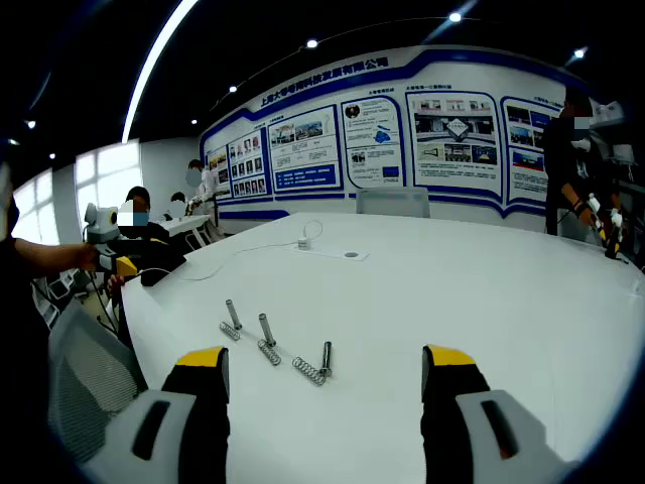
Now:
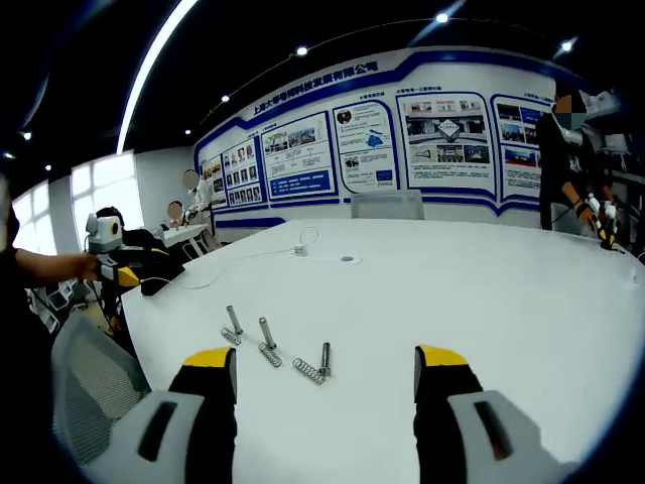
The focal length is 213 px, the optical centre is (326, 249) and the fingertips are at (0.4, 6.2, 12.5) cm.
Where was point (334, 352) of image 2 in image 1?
[336, 352]
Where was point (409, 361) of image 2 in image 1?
[415, 361]
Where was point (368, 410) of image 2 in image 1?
[369, 412]
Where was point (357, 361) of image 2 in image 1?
[358, 361]
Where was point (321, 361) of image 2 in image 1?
[322, 361]
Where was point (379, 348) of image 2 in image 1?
[382, 347]
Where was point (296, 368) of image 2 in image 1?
[296, 367]
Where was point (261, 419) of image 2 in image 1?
[260, 418]
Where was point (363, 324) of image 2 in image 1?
[365, 322]
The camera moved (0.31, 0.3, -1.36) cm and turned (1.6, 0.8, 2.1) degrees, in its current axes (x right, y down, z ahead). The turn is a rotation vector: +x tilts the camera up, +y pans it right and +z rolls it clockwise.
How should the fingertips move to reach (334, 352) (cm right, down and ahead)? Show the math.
In image 1: (336, 352)
Lens distortion: small
With the camera's turn undone = (336, 352) rotated by (-1.6, -0.8, -2.1) degrees = (337, 359)
Parallax in y = 359 − 352 = 7 px, too small to triangulate
Depth ≈ 29.3 cm
Right of the camera ≈ 1.3 cm
Down from the camera ≈ 15.4 cm
From the fingertips = (right, down, depth) − fingertips = (1.3, 15.4, 29.3) − (0.4, 6.2, 12.5) = (0.9, 9.2, 16.8) cm
Is that point where the fingertips would close? no
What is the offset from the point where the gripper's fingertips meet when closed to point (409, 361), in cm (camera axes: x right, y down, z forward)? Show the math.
In image 1: (415, 361)
Lens distortion: too large to triangulate
Depth ≈ 25.0 cm
Right of the camera ≈ 11.6 cm
Down from the camera ≈ 15.5 cm
From the fingertips = (right, down, depth) − fingertips = (11.6, 15.5, 25.0) − (0.4, 6.2, 12.5) = (11.2, 9.3, 12.5) cm
Is that point where the fingertips would close? no
